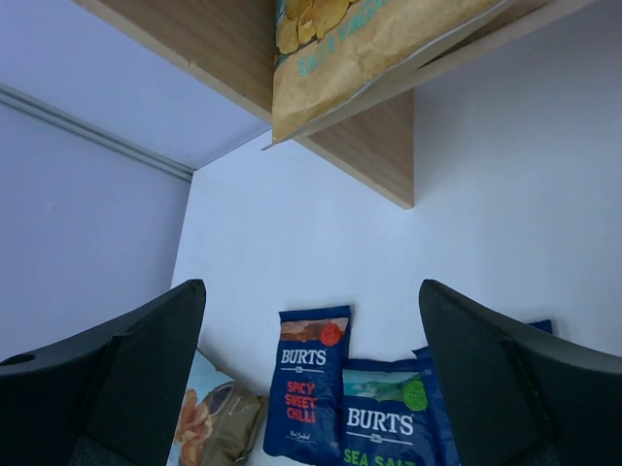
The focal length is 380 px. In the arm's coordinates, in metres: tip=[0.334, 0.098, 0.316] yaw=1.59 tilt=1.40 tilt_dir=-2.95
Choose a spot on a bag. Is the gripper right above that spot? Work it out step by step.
Bag: pixel (312, 351)
Spot straight below the gripper: (541, 362)
Offset right in the image ~ -0.260 m
Offset up in the image ~ 0.037 m
Image right, in the arm's axes = (cos(yaw), sin(yaw)) = (cos(1.59), sin(1.59)) = (-0.019, 1.000)
Image up, in the arm's axes = (-sin(yaw), cos(yaw)) = (-1.000, -0.019)
Move = offset right * image right + offset up * image up = -0.260 * (-0.019, 1.000) + 0.037 * (-1.000, -0.019) = (-0.032, -0.261) m
Target = tip + move = (0.334, 0.098) + (-0.032, -0.261) = (0.302, -0.163) m
Length of the move = sqrt((-0.032)**2 + (-0.261)**2) = 0.263 m
Lined up (within 0.02 m)? 0.263 >= 0.02, so no
